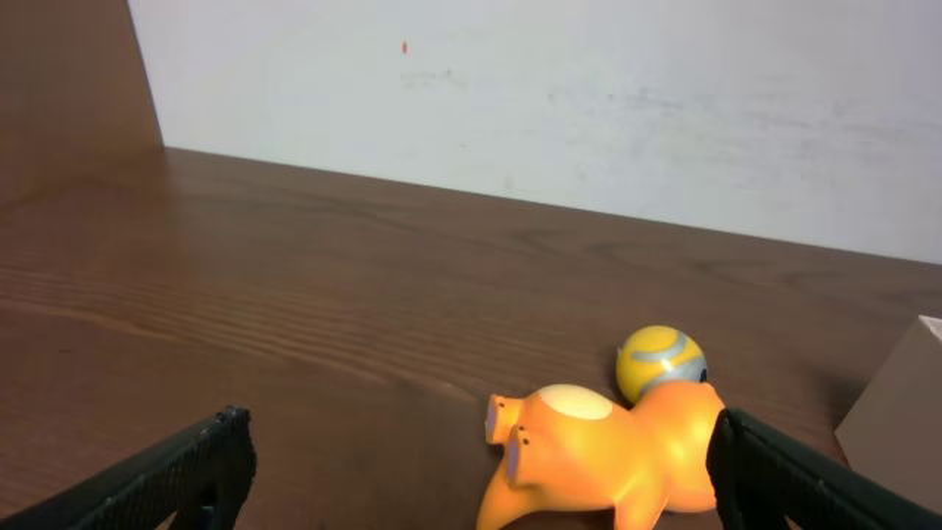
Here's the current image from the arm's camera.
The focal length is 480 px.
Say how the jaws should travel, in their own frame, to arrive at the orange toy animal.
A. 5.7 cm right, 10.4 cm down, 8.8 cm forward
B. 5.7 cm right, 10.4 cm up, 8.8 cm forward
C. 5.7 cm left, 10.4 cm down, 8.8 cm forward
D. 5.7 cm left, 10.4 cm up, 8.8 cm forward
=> A
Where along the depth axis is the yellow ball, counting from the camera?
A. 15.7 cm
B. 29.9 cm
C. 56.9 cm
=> B
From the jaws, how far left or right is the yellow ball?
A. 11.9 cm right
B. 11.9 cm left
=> A
